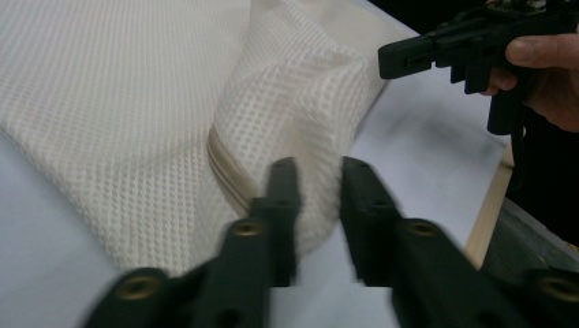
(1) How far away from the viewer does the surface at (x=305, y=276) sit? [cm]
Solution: 16.6 cm
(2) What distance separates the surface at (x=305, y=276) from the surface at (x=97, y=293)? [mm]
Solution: 100 mm
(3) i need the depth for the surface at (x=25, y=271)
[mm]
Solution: 124 mm
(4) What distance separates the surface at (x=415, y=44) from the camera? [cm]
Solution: 22.5 cm
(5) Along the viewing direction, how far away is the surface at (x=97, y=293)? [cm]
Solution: 12.8 cm
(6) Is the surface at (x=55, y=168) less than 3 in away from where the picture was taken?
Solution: No
